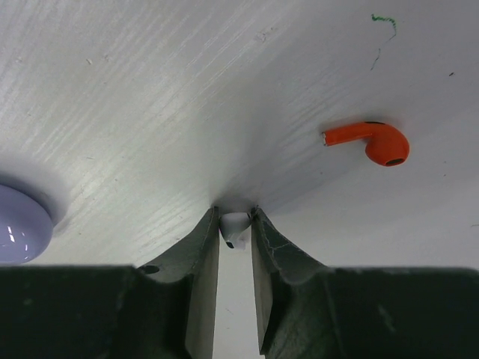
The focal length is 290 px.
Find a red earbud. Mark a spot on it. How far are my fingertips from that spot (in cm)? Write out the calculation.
Where the fingertips would meet: at (235, 213), depth ~ 14.9 cm
Red earbud: at (388, 146), depth ~ 11.0 cm
Forward = object depth - fingertip depth = 11.0 - 14.9 = -3.9 cm
Right of the fingertips ~ 5.8 cm
Down from the fingertips ~ -3.0 cm
Distance = sqrt(forward**2 + right**2 + down**2) = sqrt((-3.9)**2 + 5.8**2 + (-3.0)**2) = 7.6 cm
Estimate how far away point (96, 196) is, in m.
0.14
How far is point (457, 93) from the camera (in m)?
0.11
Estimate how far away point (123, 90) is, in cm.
10.4
